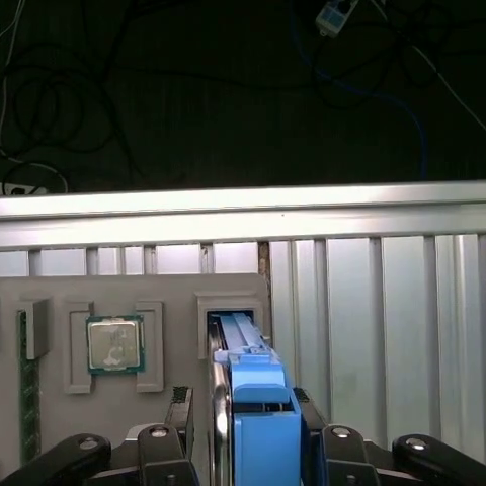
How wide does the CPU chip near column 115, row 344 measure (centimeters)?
3.6 cm.
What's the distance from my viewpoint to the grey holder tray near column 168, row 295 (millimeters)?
269 mm.
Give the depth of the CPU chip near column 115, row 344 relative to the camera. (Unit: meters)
0.256 m.
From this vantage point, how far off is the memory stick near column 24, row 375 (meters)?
0.244 m.
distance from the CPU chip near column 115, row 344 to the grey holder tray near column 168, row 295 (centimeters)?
4.6 cm.
